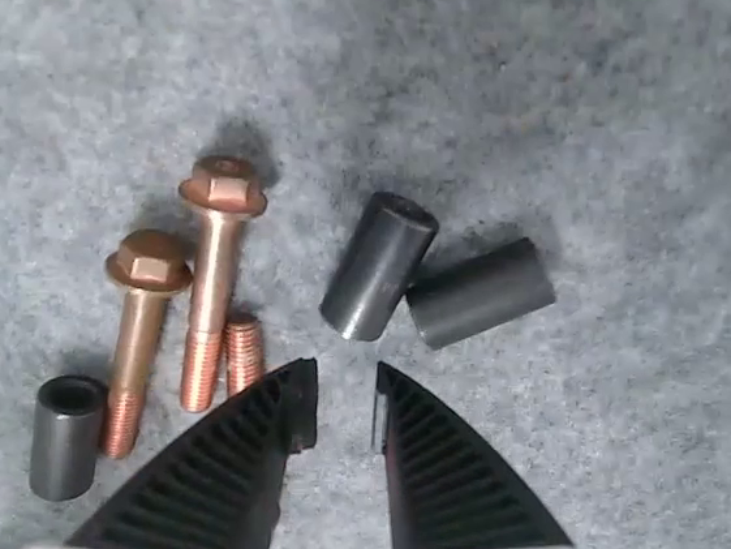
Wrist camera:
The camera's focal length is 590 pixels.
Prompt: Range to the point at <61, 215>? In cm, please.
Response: 15.2

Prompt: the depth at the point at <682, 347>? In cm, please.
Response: 16.4

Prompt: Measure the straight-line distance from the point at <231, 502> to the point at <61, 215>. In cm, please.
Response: 9.9

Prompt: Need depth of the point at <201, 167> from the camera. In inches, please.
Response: 5.2

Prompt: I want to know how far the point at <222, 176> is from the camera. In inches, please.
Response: 5.2

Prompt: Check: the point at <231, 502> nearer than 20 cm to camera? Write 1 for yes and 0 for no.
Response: 1

